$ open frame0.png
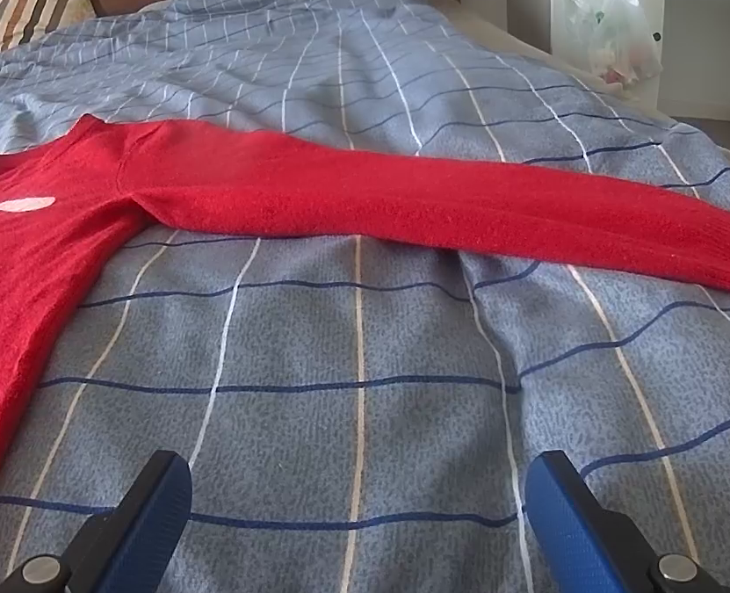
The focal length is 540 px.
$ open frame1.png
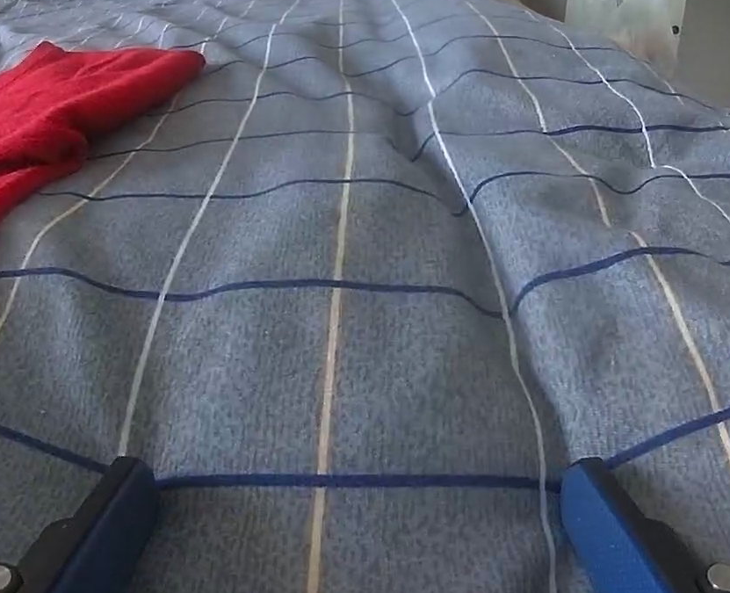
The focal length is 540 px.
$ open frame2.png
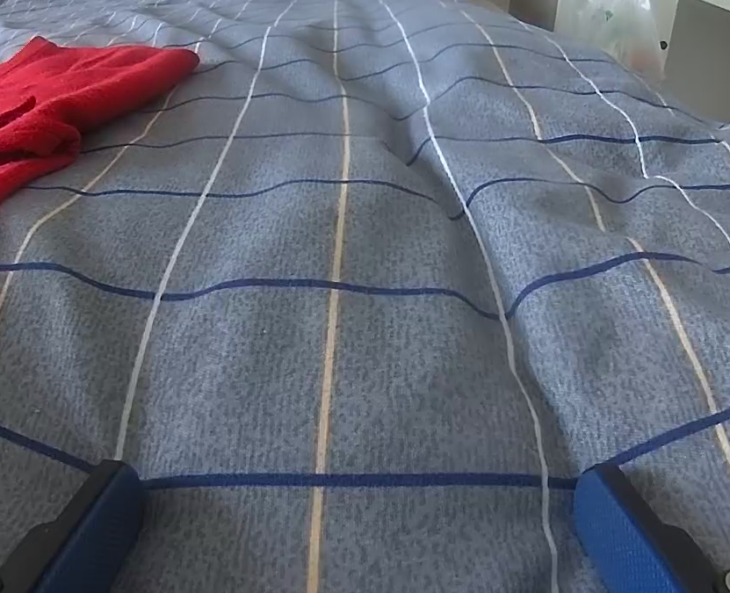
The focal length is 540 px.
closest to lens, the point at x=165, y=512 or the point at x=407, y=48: point at x=165, y=512
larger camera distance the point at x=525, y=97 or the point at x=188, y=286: point at x=525, y=97
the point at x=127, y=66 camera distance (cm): 28
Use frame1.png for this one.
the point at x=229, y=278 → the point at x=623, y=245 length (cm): 11
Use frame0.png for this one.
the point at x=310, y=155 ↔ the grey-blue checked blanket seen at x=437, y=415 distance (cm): 21
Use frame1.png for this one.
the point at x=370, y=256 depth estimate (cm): 15
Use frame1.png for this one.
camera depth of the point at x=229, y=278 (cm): 14
